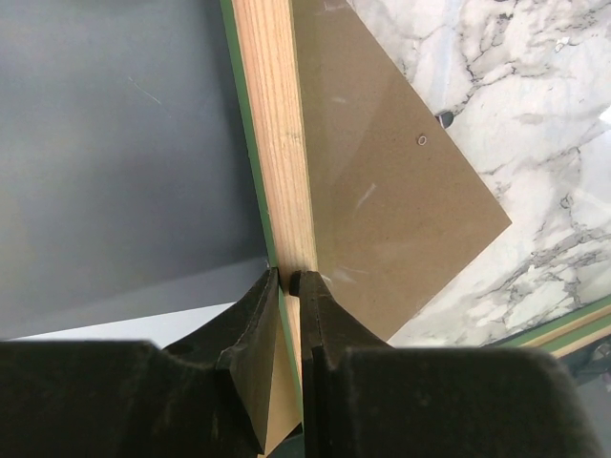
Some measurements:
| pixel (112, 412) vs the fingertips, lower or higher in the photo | lower |
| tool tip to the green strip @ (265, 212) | 30 millimeters |
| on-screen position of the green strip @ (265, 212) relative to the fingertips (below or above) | above |
